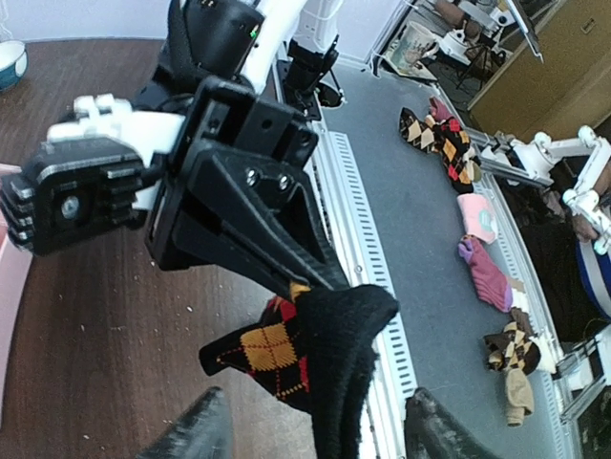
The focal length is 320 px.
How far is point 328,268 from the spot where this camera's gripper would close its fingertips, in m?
0.055

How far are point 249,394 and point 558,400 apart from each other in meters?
0.639

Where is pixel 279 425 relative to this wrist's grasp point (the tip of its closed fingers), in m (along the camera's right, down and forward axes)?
(-0.040, 0.158, 0.230)

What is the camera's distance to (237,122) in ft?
0.466

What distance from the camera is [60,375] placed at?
254 millimetres

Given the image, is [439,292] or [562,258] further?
[562,258]

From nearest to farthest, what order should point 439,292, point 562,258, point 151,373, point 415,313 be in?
point 151,373
point 415,313
point 439,292
point 562,258

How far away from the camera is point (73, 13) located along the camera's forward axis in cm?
46.6

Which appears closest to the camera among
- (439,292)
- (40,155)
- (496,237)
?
(40,155)

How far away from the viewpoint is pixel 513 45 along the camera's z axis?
262.4cm

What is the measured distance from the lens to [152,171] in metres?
0.134

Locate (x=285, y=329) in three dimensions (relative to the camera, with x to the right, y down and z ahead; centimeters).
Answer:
(-1.2, 4.0, 13.9)

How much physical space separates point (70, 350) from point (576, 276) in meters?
1.152

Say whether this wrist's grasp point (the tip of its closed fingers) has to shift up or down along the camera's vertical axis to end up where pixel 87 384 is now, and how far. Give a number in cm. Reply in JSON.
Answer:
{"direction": "down", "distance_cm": 10.4}

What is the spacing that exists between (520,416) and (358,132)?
1.983ft

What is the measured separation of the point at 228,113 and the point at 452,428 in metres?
0.147

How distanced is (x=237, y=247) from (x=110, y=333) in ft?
0.913

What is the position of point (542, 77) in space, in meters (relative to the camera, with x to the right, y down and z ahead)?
(1.848, -1.299, 1.917)

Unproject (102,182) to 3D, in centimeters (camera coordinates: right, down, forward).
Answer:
(-7.5, -2.0, 9.6)

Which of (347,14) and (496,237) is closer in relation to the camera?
(496,237)

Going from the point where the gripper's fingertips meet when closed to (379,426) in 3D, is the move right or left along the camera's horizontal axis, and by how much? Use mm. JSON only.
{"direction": "right", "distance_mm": 83}

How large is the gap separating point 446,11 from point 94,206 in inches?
59.46

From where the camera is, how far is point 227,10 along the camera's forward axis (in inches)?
6.10

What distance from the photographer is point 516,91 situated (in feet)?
7.130

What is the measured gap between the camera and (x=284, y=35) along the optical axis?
24.2 centimetres

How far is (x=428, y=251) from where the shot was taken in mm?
531

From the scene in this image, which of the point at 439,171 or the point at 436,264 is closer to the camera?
the point at 436,264
